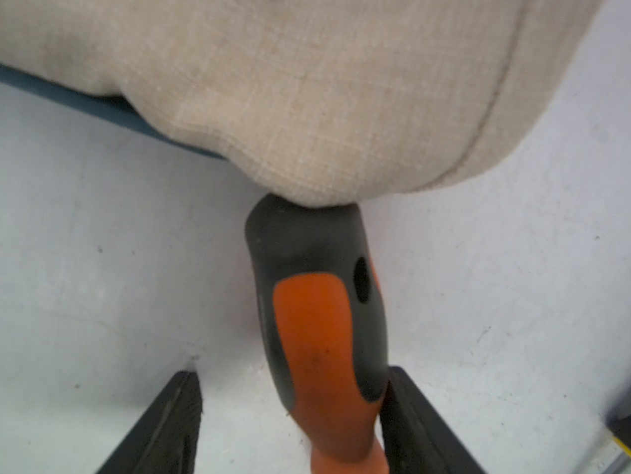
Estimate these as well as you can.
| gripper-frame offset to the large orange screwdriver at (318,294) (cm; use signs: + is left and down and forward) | -1, -4, -1 |
